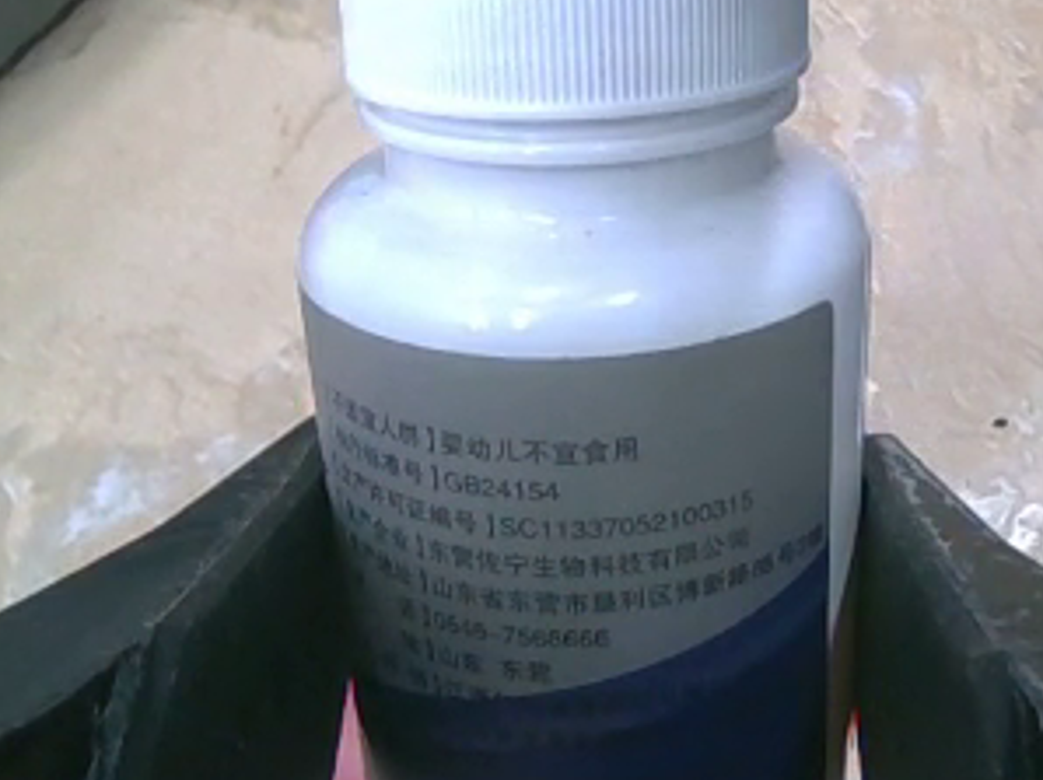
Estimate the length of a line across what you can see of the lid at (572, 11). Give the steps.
Real size ≈ 3.6 cm
Edge pixels: (344, 17), (806, 5)
Apparent size = √((806 - 344)² + (17 - 5)²) = 462 px
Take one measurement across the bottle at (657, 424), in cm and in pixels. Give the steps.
Real size ≈ 4.6 cm
Edge pixels: (320, 424), (862, 424)
Apparent size = 862 - 320 = 542 px
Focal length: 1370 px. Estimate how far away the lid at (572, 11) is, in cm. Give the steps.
Distance = focal length · real size / apparent size = 1370 · 3.6 / 462 = 10.7 cm
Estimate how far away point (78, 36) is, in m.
0.39
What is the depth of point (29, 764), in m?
0.07
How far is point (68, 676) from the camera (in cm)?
8.0
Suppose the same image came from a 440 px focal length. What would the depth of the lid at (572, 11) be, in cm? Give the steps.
Distance = focal length · real size / apparent size = 440 · 3.6 / 462 = 3.4 cm
